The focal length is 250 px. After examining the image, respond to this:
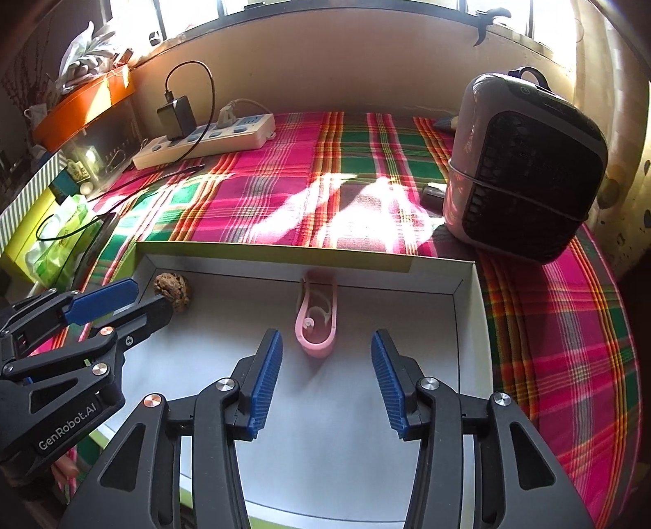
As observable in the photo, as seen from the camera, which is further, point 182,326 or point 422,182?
point 422,182

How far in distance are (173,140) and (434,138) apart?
1.303ft

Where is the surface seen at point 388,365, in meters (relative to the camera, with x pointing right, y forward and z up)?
(0.024, 0.088, -0.038)

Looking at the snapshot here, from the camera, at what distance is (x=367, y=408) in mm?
117

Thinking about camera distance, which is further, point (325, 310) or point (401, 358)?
point (325, 310)

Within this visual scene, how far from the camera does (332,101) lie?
14.89 inches

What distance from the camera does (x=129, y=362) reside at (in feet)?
0.442

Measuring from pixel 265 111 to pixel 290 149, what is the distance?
16.3 centimetres

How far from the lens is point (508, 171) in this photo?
0.376 feet

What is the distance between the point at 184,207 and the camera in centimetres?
23.5

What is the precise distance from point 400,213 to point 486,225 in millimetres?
75

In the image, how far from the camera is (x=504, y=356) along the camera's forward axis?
0.408 ft

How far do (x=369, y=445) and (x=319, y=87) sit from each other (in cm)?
47.7

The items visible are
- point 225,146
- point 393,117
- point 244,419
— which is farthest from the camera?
point 393,117

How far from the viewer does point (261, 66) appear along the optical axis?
0.335m

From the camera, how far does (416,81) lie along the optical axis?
0.324m

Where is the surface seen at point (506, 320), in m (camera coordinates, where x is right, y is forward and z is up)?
(0.125, 0.138, -0.037)

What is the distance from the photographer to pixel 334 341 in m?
0.134

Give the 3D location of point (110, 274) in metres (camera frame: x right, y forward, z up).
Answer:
(-0.221, 0.189, -0.008)

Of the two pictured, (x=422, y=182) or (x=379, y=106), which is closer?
(x=422, y=182)

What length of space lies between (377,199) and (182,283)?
0.560 feet

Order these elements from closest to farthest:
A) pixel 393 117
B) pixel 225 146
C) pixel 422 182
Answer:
pixel 422 182 → pixel 225 146 → pixel 393 117

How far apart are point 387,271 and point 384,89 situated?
1.218 feet
